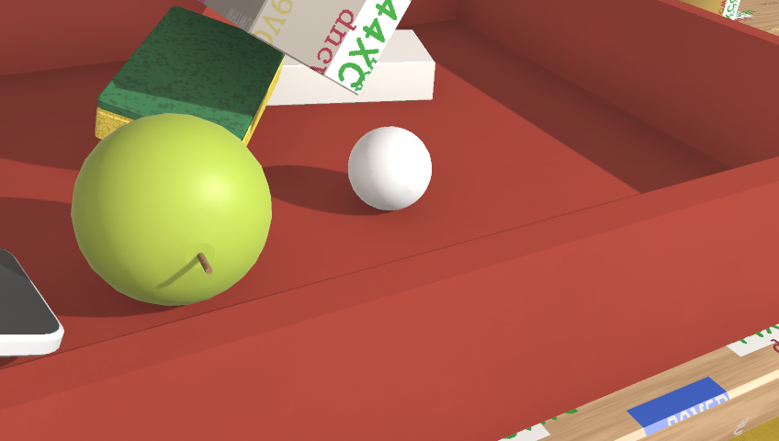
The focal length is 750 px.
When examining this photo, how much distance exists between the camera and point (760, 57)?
389mm

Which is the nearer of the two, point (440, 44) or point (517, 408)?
point (517, 408)

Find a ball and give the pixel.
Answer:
(389, 168)

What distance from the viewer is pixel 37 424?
0.159 m

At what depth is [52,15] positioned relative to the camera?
480mm

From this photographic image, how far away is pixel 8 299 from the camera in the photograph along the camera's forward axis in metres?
0.259

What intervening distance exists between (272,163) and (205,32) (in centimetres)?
8.4

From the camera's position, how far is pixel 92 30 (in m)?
0.496

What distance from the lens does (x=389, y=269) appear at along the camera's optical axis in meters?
0.200

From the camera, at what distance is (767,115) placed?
1.288ft

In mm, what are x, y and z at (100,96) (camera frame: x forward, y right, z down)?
(348, -134, -58)

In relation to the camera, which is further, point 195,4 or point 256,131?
point 195,4

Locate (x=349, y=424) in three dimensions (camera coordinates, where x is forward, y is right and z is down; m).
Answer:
(0.208, -0.011, 0.056)

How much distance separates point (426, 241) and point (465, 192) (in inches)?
2.00

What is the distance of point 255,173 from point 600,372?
0.142 metres

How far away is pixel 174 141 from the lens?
26.1 centimetres

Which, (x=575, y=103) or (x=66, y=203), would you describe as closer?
(x=66, y=203)

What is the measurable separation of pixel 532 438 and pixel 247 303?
0.117 metres
